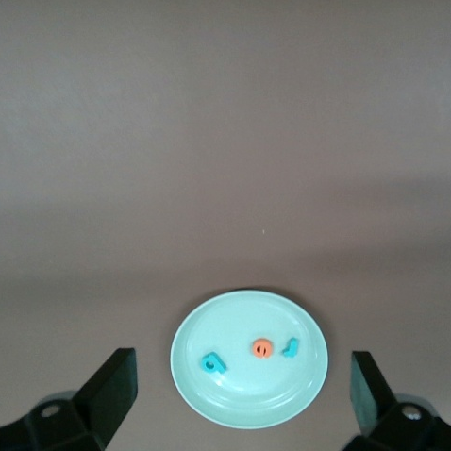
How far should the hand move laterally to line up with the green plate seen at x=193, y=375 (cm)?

8.9 cm left.

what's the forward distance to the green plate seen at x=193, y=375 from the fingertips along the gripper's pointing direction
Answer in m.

Approximately 0.303 m.

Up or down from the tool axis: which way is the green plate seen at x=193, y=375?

Down.

